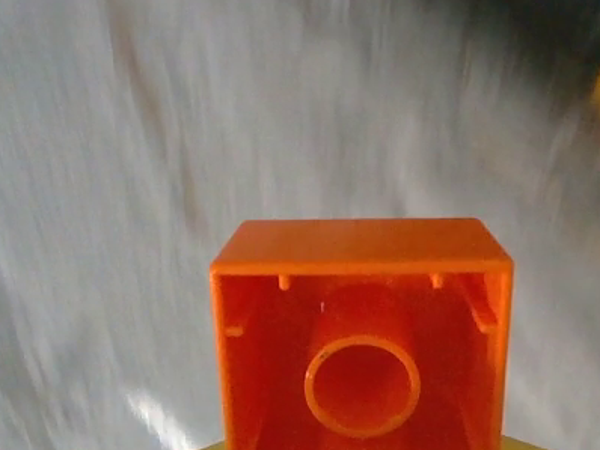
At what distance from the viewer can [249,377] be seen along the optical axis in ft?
0.226

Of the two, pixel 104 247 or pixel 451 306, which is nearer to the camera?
pixel 451 306

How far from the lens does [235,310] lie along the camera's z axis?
0.218 ft

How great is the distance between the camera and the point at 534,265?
205 mm

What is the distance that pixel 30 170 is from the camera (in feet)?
0.859

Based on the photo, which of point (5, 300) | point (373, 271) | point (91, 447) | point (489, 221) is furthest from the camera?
point (5, 300)

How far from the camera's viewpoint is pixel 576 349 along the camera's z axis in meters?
0.197

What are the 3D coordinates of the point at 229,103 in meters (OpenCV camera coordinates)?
(-0.028, -0.050, 0.245)

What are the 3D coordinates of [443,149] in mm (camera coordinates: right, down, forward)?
(55, -29, 220)

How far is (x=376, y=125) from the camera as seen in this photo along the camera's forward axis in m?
0.229

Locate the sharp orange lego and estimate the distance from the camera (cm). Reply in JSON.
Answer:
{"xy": [362, 396], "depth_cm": 6.8}

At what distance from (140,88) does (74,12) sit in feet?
0.165

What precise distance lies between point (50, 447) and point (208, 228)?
0.107 m

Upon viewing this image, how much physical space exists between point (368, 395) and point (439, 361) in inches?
0.46

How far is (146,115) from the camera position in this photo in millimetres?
253

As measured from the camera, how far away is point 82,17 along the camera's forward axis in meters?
0.269

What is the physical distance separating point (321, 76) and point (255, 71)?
28 millimetres

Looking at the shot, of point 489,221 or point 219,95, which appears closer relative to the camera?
point 489,221
